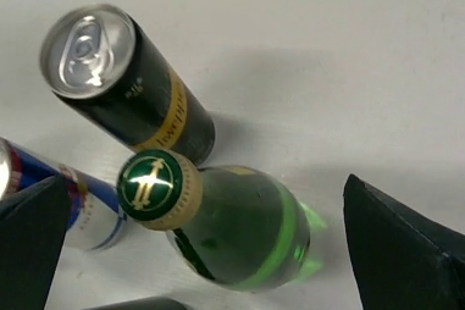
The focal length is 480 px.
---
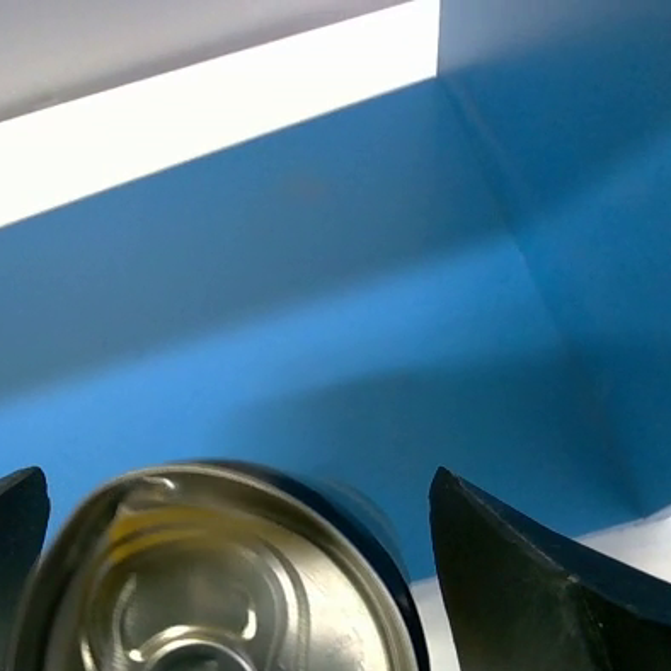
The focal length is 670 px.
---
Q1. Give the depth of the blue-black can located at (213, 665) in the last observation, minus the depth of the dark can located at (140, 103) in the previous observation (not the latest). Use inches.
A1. -5.7 inches

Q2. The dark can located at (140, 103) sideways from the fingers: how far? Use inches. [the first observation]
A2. left 1.5 inches

